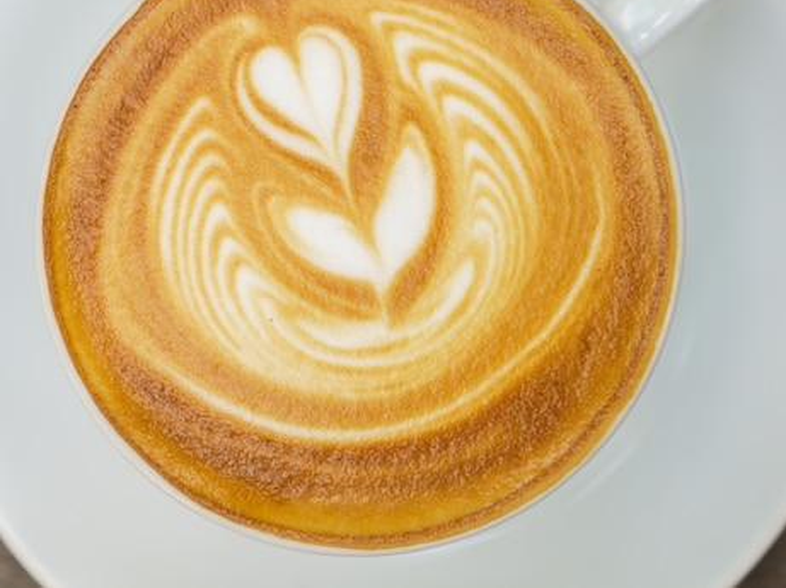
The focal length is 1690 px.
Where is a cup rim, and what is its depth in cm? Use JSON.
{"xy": [592, 450], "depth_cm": 27.1}
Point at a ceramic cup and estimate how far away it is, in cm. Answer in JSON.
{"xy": [399, 241], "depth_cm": 26.8}
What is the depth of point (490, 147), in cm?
26.8
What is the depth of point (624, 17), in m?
0.27
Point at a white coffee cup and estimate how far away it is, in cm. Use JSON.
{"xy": [621, 19], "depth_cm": 26.9}
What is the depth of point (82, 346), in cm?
26.8
